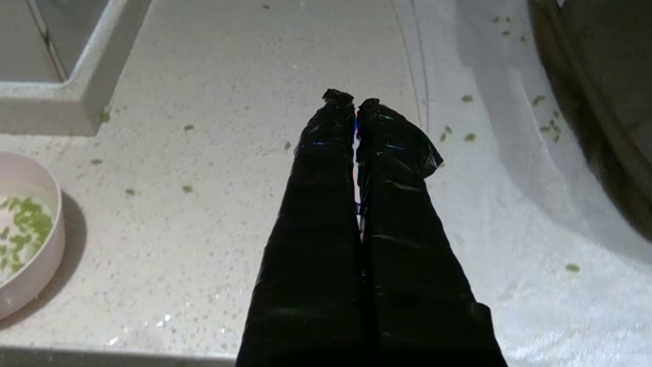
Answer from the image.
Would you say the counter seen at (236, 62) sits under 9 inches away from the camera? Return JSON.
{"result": false}
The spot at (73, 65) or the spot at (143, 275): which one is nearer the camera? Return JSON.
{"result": "spot at (143, 275)"}
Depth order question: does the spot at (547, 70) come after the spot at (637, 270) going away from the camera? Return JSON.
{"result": true}
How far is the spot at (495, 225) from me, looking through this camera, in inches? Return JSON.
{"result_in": 15.1}
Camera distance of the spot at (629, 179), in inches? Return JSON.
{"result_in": 16.3}
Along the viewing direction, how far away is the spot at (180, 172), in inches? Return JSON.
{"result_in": 16.1}
